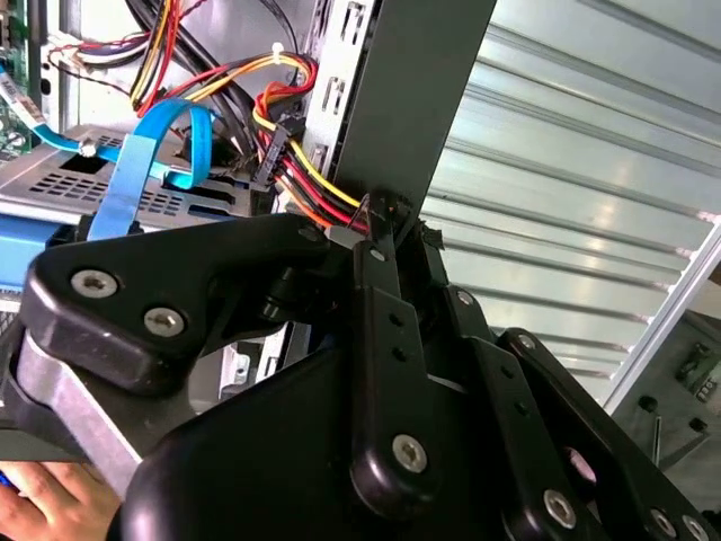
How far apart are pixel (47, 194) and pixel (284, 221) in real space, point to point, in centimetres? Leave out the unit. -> 13.0
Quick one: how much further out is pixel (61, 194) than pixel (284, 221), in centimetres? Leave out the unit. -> 7.2
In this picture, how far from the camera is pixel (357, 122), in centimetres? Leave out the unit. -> 15.1
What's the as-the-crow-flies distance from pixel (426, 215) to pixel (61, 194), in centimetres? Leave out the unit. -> 25.9
